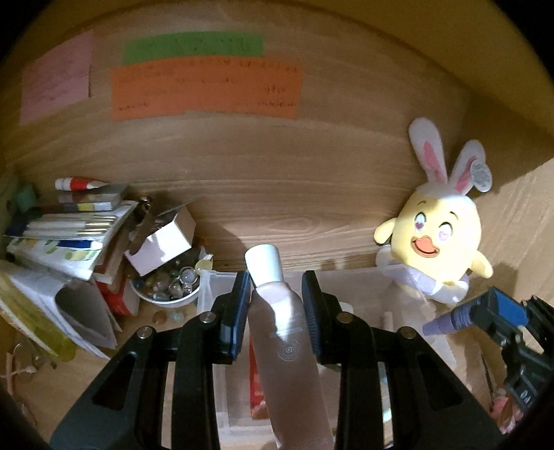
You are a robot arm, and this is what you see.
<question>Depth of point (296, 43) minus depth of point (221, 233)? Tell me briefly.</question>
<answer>Estimated -131 mm.</answer>
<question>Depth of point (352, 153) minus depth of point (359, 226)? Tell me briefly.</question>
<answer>Estimated -90 mm.</answer>
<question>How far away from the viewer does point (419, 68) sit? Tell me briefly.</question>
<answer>Maybe 182 mm.</answer>
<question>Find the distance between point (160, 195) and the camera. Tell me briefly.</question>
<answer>232 mm.</answer>
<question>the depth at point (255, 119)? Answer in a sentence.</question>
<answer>I'd estimate 207 mm.</answer>
